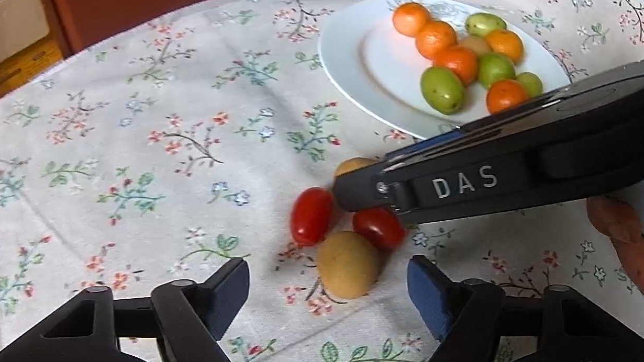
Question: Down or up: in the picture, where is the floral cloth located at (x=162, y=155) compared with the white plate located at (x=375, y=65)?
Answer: down

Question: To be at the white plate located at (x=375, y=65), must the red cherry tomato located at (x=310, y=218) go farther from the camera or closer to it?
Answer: farther

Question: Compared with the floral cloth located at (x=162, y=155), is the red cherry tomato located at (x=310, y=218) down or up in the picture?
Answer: down

